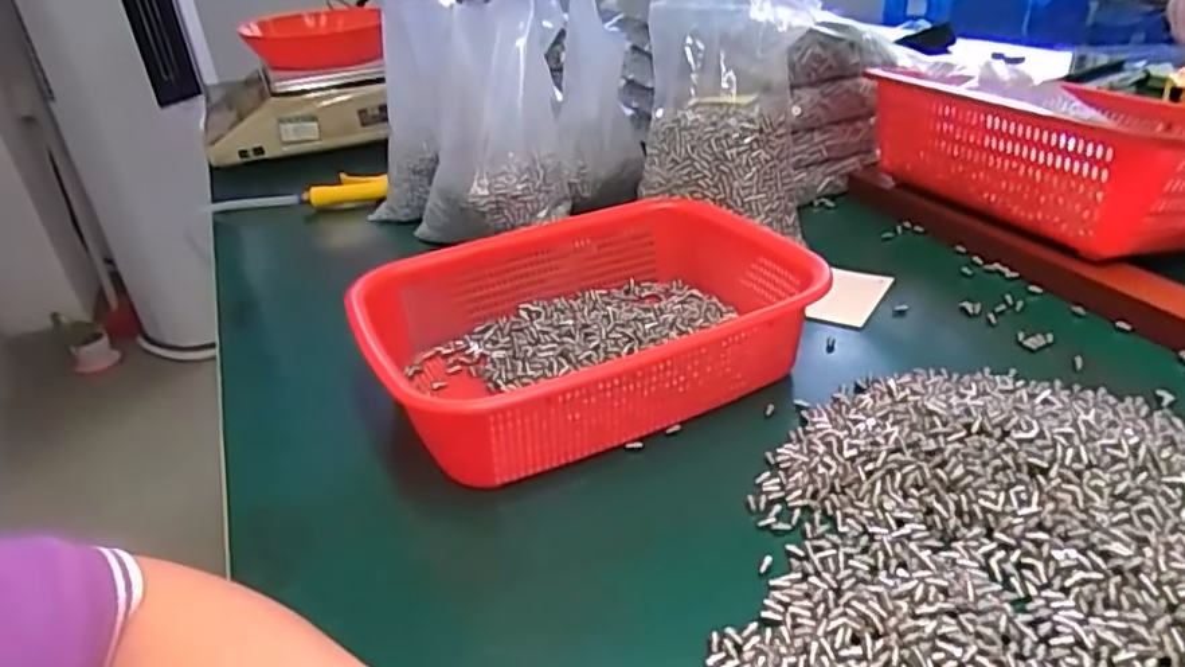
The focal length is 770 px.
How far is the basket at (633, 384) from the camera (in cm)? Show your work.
Edges: (388, 393), (814, 253)
True size ≈ 30.3 cm
Size in pixels = √((814 − 388)² + (393 − 253)²) = 448 px
Depth = focal length × true size ÷ size in pixels = 770 × 30.3 ÷ 448 = 52.1 cm
